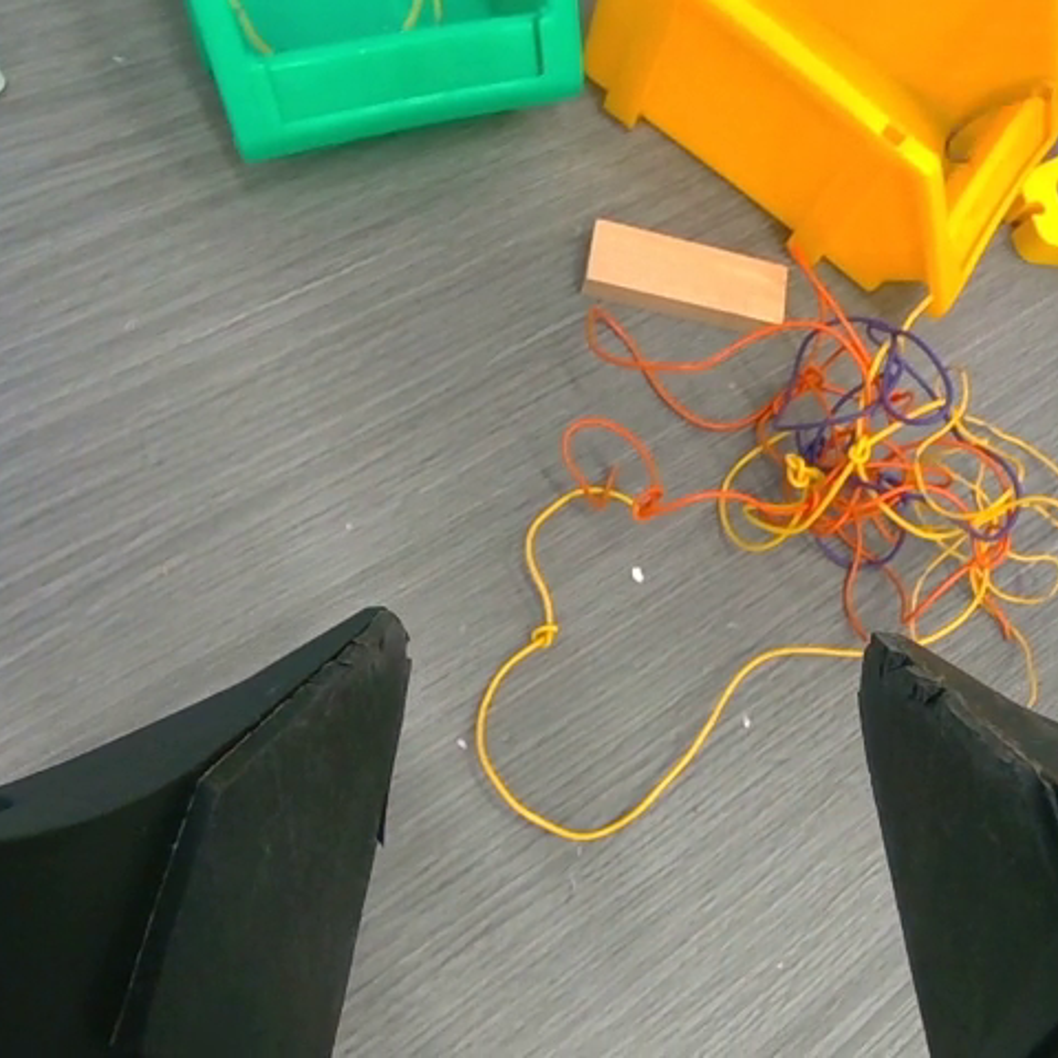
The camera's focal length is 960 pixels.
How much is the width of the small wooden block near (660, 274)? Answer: In reality, the small wooden block near (660, 274) is 2.9 cm wide.
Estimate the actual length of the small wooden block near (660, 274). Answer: The real-world length of the small wooden block near (660, 274) comes to approximately 7.5 cm.
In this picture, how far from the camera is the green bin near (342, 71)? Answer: The green bin near (342, 71) has a depth from the camera of 30.2 cm.
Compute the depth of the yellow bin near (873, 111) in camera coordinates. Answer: Looking through the camera, the yellow bin near (873, 111) is about 30.7 cm away.
